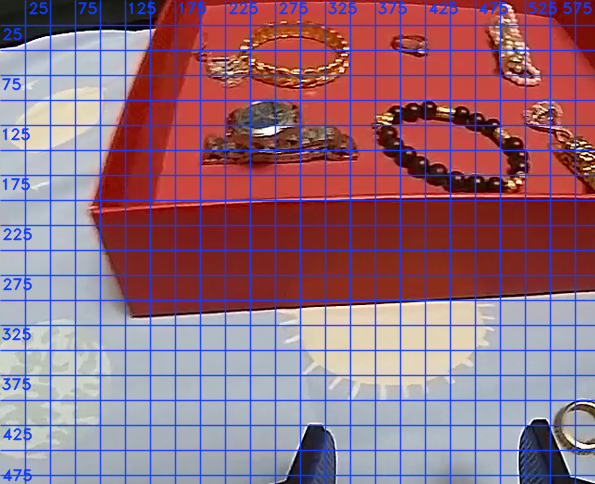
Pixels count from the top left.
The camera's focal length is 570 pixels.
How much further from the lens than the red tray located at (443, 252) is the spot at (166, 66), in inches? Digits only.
2.9
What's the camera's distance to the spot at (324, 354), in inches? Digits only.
6.9
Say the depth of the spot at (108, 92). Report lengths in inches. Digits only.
11.1
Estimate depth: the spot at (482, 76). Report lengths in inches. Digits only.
11.4
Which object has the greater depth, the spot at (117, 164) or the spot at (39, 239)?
spot at (39, 239)
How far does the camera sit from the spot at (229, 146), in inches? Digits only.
9.4
